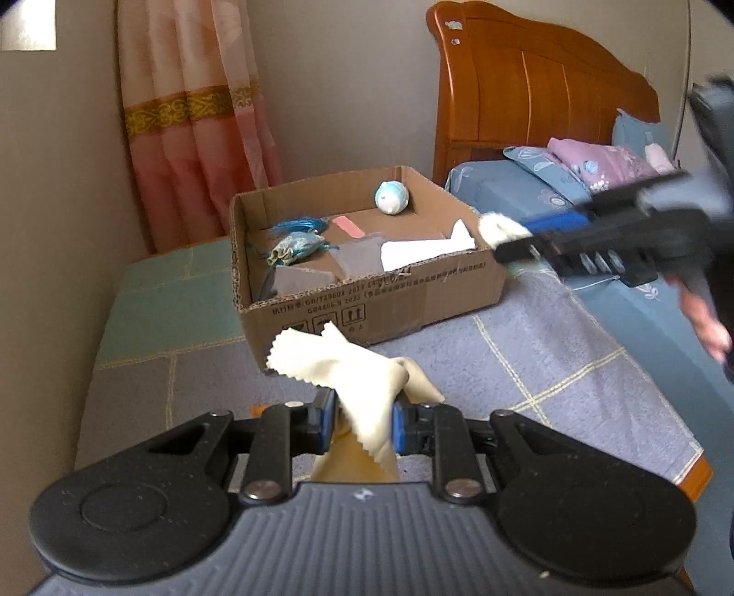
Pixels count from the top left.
How far away from the viewer does the cream cloth near (x=349, y=367) sit?
Answer: around 132 mm
Checking: how far is the cream cloth near (x=349, y=367) from the blue-white ball near (x=390, y=196)?
Answer: around 364 mm
Depth estimate for the teal pouch near (x=296, y=248), please.
Answer: around 373 mm
distance pixel (x=272, y=295) and pixel (x=476, y=47)
Answer: around 1133 mm
Camera distance of the blue-white ball near (x=390, y=196)?
Answer: around 448 mm
Which of the wooden headboard near (x=528, y=87) and the cardboard box near (x=367, y=294) is at the front, depth-wise?
Answer: the cardboard box
